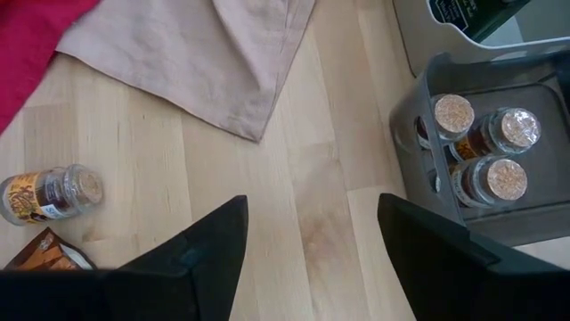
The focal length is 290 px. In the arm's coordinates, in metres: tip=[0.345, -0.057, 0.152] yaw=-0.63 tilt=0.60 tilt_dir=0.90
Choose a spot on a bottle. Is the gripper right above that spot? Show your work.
Bottle: pixel (56, 193)
Spot straight below the gripper: (293, 223)
Offset right in the image: about -0.182 m
Offset up in the image: about 0.019 m
Image right, in the arm's axes = (cos(yaw), sin(yaw)) = (cos(-0.63), sin(-0.63)) = (0.808, -0.589)
Image up, in the arm's axes = (-sin(yaw), cos(yaw)) = (0.589, 0.808)
Move = offset right * image right + offset up * image up = -0.182 * (0.808, -0.589) + 0.019 * (0.589, 0.808) = (-0.136, 0.123) m
New position = tip + move = (0.345, -0.057) + (-0.136, 0.123) = (0.209, 0.066) m
Length of the move = sqrt((-0.136)^2 + 0.123^2) = 0.183 m
Lined up (within 0.02 m)? 0.183 >= 0.02, so no
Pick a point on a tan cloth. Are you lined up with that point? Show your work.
Tan cloth: pixel (202, 52)
Spot straight below the gripper: (293, 223)
Offset right in the image: about -0.089 m
Offset up in the image: about 0.161 m
Image right, in the arm's axes = (cos(yaw), sin(yaw)) = (cos(-0.63), sin(-0.63)) = (0.808, -0.589)
Image up, in the arm's axes = (-sin(yaw), cos(yaw)) = (0.589, 0.808)
Move = offset right * image right + offset up * image up = -0.089 * (0.808, -0.589) + 0.161 * (0.589, 0.808) = (0.023, 0.183) m
New position = tip + move = (0.345, -0.057) + (0.023, 0.183) = (0.368, 0.126) m
Length of the move = sqrt(0.023^2 + 0.183^2) = 0.184 m
Lined up (within 0.02 m)? 0.184 >= 0.02, so no
